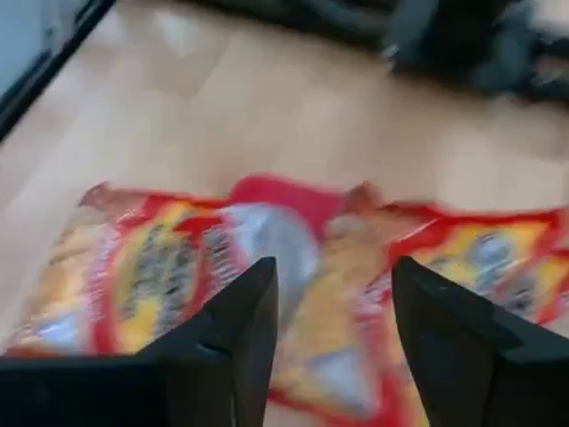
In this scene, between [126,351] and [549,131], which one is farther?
[549,131]

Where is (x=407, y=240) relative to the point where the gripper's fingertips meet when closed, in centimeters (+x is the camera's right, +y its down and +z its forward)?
(5.1, -0.4, 10.0)

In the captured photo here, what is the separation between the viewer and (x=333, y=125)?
0.343 meters

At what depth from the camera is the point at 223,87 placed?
0.366 metres

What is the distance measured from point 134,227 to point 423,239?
0.624 feet

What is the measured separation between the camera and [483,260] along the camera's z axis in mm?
197

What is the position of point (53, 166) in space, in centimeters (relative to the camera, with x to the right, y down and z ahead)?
(-19.8, -4.0, 34.3)

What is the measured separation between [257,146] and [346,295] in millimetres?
178

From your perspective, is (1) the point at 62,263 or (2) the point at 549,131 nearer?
(1) the point at 62,263

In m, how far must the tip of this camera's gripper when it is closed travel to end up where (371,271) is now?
0.104

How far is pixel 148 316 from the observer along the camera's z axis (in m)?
0.247

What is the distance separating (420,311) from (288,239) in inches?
5.38

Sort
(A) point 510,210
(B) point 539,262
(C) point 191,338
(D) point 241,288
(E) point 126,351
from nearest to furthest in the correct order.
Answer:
(C) point 191,338 → (D) point 241,288 → (B) point 539,262 → (E) point 126,351 → (A) point 510,210

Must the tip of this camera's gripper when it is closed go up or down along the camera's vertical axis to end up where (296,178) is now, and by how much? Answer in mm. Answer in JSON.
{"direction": "up", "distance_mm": 48}

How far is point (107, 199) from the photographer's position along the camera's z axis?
0.286 meters

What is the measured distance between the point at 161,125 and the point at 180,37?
0.351 feet

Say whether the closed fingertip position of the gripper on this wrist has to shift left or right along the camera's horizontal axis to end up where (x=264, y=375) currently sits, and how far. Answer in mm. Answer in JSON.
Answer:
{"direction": "left", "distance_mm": 21}

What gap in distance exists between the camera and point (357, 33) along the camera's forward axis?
13.92 inches

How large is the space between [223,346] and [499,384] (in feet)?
0.144

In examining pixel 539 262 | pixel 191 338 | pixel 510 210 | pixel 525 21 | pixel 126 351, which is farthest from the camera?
pixel 525 21

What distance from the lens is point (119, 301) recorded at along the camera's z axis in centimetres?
24.7

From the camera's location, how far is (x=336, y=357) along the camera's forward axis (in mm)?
189

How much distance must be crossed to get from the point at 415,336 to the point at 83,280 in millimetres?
228

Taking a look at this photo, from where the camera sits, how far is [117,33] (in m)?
0.403

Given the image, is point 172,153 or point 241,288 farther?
point 172,153

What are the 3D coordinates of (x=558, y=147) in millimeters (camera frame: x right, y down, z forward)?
(238, -57, 321)

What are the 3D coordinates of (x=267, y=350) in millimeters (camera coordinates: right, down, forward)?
(-4, 31, 88)
